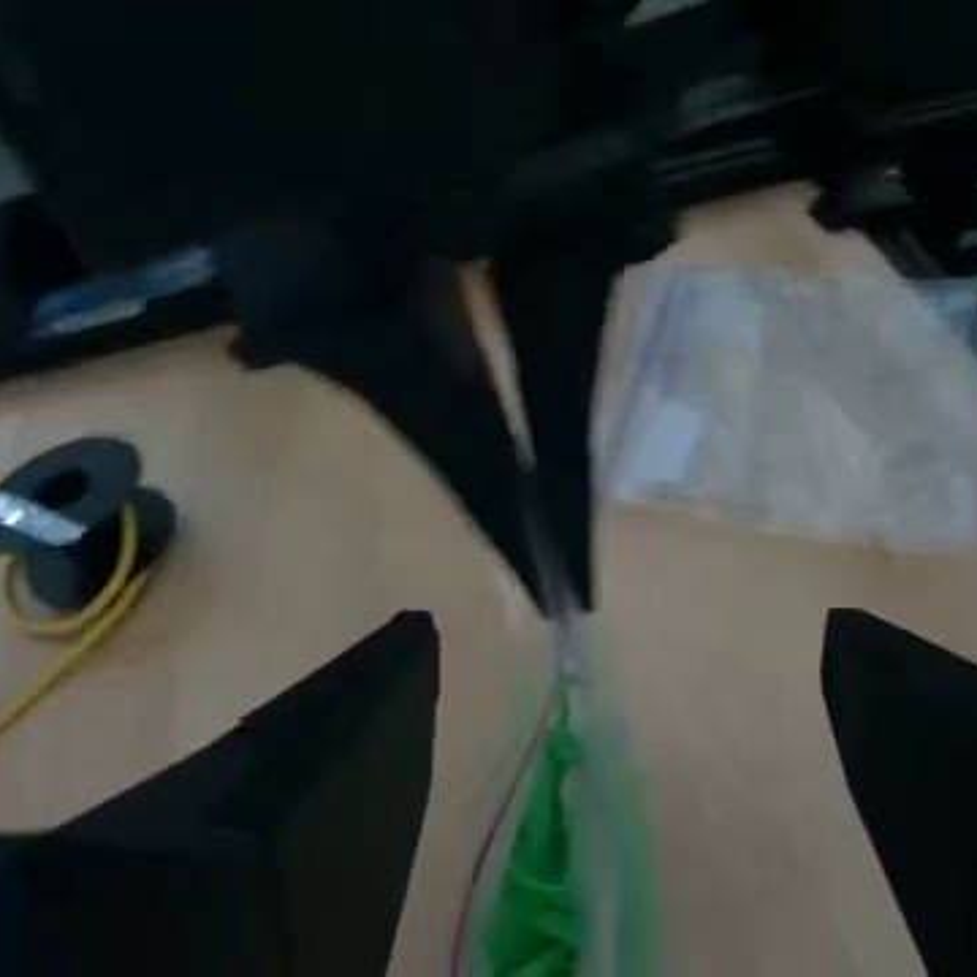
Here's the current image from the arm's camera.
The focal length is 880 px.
To line up with the black spool, the gripper must shift left.
